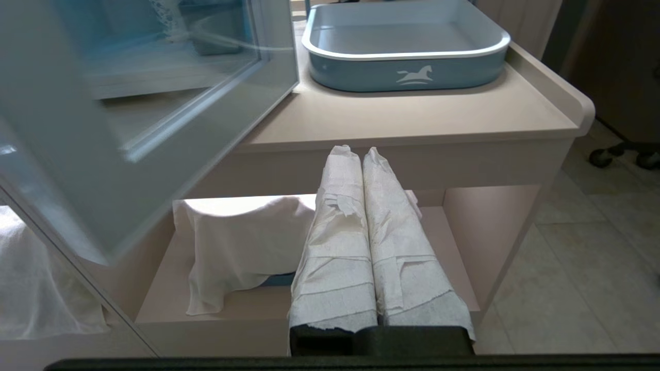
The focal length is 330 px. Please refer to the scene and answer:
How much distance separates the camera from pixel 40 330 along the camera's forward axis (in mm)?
786

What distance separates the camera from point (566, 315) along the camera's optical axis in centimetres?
119.8

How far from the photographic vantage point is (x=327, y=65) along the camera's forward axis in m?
0.525

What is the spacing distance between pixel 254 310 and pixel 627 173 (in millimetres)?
1916

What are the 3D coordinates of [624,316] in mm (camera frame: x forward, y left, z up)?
(1201, -1056, -466)

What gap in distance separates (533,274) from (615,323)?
28.7cm

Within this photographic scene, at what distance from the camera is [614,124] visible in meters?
1.907

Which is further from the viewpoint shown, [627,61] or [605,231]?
[627,61]

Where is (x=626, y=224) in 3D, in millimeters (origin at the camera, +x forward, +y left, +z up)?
(1460, -1298, -164)

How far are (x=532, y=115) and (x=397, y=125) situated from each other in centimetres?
19.2

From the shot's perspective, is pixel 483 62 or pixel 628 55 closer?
pixel 483 62

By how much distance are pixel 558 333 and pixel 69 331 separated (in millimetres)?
1462

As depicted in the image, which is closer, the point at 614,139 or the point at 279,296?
the point at 279,296

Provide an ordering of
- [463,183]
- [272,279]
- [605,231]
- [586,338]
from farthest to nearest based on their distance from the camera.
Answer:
[605,231] > [586,338] > [272,279] > [463,183]

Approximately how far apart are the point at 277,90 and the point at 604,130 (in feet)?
7.149

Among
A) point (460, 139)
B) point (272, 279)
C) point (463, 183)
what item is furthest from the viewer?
point (272, 279)

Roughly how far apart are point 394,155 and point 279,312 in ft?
1.718

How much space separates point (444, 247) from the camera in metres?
0.916

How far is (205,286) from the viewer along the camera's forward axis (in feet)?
2.587

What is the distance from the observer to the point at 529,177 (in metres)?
0.504

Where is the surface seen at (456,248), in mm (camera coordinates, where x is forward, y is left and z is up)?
(907, -339, -164)

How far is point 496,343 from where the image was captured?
1.128 m

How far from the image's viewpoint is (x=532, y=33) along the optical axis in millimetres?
1011
